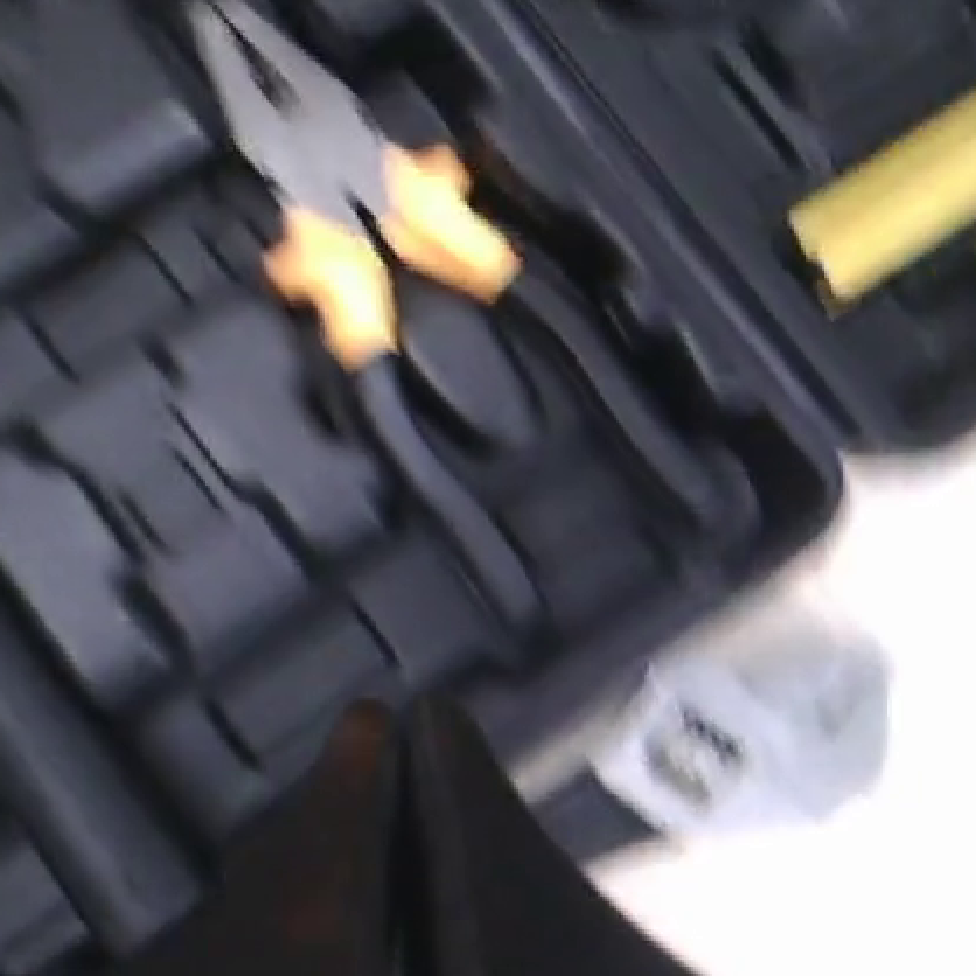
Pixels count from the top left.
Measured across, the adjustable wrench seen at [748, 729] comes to 3.7cm.
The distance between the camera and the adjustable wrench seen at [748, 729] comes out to 23.1cm.
